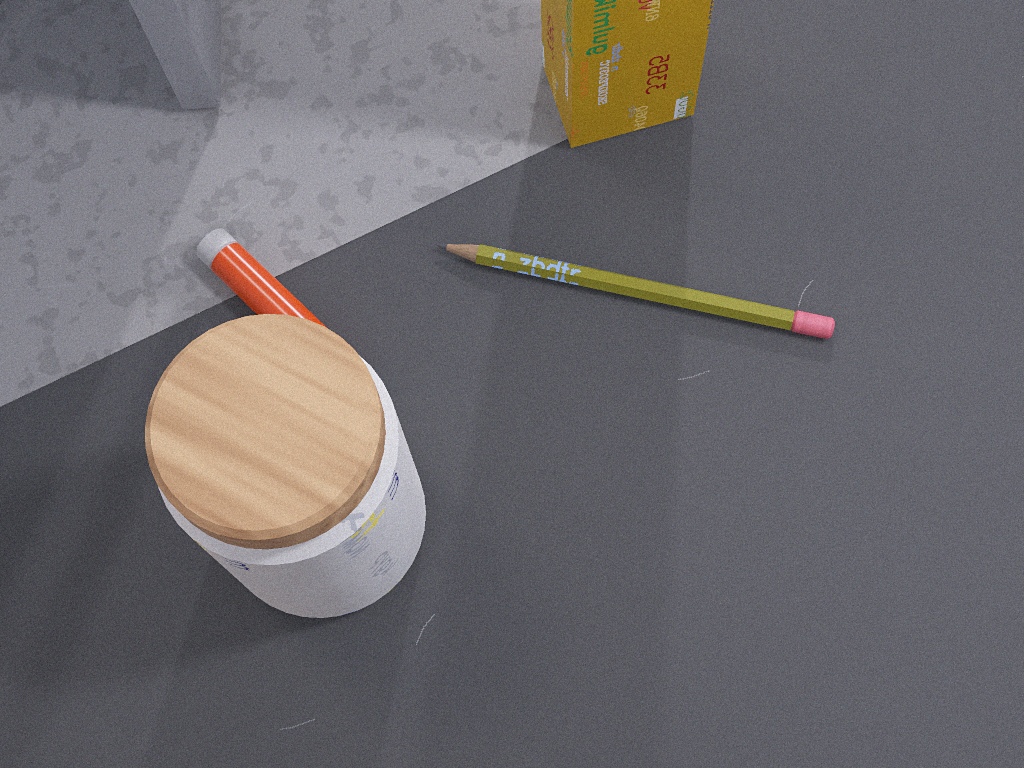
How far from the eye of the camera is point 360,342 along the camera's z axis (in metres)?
0.485

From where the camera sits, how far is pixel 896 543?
45.5 cm

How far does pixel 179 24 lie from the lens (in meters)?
0.463

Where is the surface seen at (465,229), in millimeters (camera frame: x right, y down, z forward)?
(-17, -55, 498)

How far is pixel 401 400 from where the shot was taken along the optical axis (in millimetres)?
477

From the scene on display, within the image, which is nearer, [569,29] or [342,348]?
[342,348]

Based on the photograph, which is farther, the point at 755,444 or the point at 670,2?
the point at 755,444

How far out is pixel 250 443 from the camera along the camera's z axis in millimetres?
360

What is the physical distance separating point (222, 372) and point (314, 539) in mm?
50

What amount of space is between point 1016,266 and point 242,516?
28.8cm

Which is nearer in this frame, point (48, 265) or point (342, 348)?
point (342, 348)

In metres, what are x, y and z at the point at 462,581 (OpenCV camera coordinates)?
(-0.016, 0.065, 0.456)

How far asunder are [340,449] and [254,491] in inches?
0.95

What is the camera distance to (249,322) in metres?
0.371

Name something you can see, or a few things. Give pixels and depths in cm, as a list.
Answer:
- pencil (646, 289): 48.0 cm

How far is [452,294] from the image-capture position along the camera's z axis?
1.606 ft

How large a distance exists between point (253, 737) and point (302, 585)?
0.073 m

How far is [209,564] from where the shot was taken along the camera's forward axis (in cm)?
46.0
